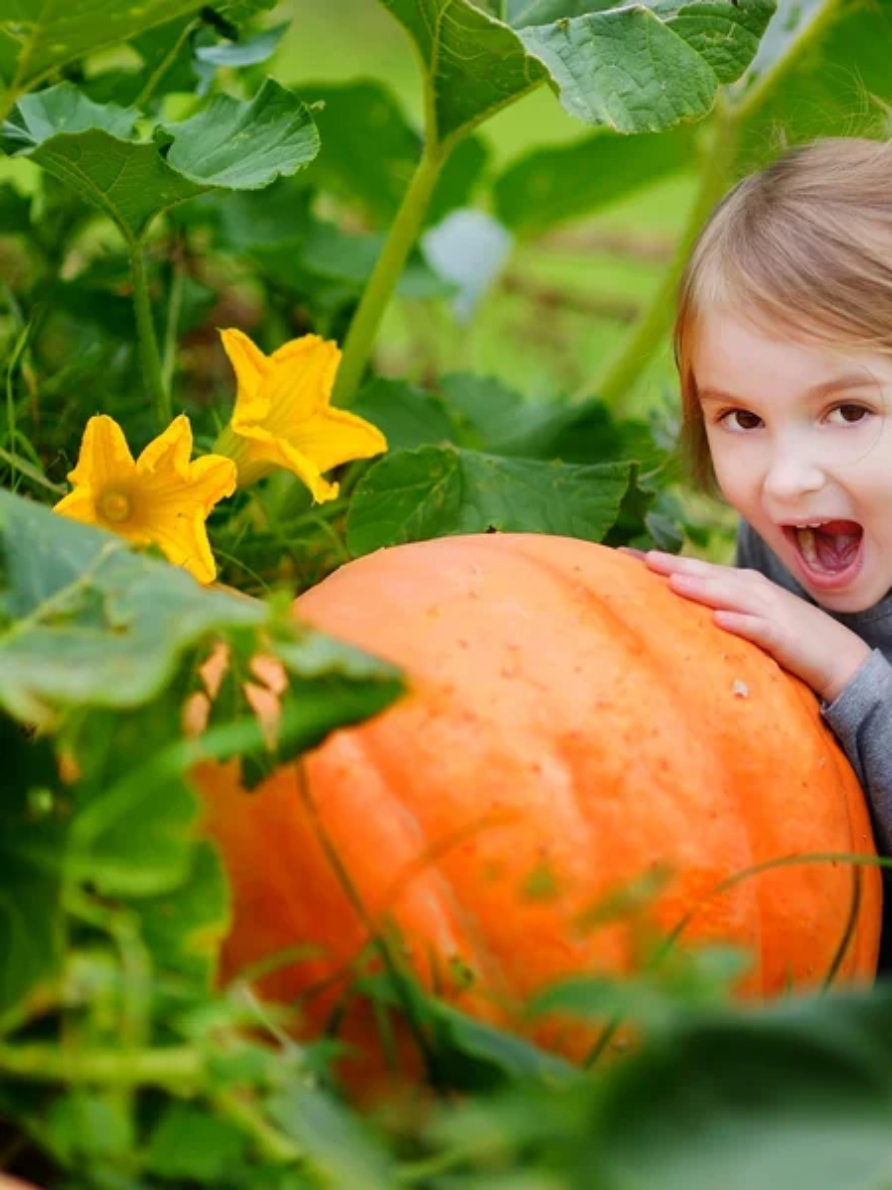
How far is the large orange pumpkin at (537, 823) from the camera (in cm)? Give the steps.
Opposite edges: (195, 785), (862, 789)
Real size ≈ 26.0 cm
Apparent size = sqrt((862 - 195)^2 + (789 - 785)^2) = 667 px
Focal length ≈ 3390 px
Distance from the camera = focal length * real size / apparent size = 3390 * 26.0 / 667 = 132.1 cm
